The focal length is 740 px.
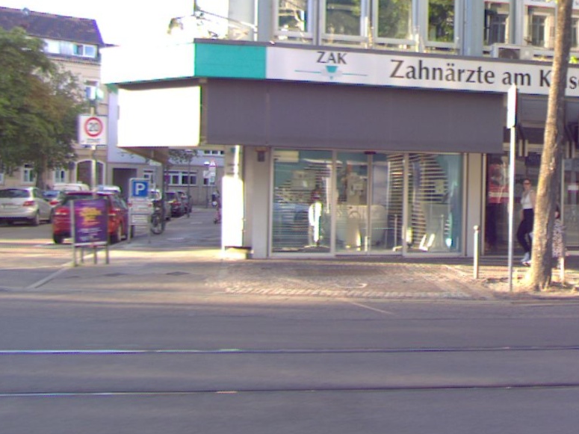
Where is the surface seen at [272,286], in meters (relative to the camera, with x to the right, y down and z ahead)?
(-0.22, 1.01, 11.43)

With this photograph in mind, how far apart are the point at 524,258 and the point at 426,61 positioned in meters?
4.38

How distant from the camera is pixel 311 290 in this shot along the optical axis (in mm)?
10948

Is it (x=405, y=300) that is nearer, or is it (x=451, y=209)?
(x=405, y=300)

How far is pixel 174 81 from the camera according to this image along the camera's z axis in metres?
14.0

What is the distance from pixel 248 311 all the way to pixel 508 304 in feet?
11.1

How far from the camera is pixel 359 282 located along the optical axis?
37.7ft

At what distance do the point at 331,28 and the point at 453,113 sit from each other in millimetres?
3749

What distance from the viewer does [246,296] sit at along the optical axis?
10.4 meters

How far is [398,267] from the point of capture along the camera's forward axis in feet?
43.3

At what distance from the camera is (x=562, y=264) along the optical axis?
13483 mm

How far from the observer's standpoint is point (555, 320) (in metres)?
7.99

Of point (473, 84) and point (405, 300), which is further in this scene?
point (473, 84)

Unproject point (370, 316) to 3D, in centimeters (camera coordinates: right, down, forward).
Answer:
(95, 111, 855)

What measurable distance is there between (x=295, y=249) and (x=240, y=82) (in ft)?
12.6

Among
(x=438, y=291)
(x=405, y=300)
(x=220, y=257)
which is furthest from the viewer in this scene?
(x=220, y=257)

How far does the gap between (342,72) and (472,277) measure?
14.4 ft

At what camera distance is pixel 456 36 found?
16.3m

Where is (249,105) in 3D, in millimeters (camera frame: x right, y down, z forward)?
(-667, -1943, 13655)

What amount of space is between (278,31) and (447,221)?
555 cm

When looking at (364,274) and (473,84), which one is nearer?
(364,274)

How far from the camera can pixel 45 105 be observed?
39.0m

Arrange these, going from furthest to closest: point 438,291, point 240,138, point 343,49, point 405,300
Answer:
point 240,138 > point 343,49 > point 438,291 > point 405,300
